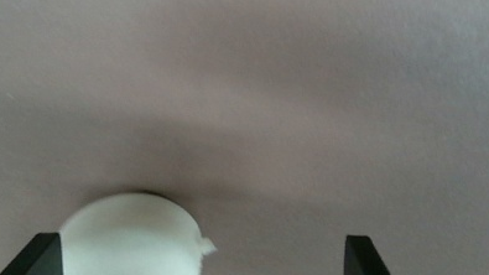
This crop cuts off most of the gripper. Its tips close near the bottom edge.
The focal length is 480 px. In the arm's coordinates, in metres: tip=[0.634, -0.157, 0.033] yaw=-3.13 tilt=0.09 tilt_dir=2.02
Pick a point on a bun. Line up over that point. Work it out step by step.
Bun: at (130, 269)
Going straight down, the gripper lands at: (204, 232)
Error right in the image ≈ -0.025 m
Error up in the image ≈ -0.005 m
Image right, in the arm's axes = (cos(yaw), sin(yaw)) = (cos(-3.13), sin(-3.13)) = (-1.000, -0.012)
Image up, in the arm's axes = (-sin(yaw), cos(yaw)) = (0.012, -1.000)
Move = error right × image right + error up × image up = -0.025 × (-1.000, -0.012) + (-0.005) × (0.012, -1.000) = (0.025, 0.005) m
New position = tip + move = (0.634, -0.157) + (0.025, 0.005) = (0.659, -0.152) m
Distance to move = √(0.025² + 0.005²) = 0.025 m
Lined up before moving (within 0.02 m)? 0.025 ≥ 0.02, so no
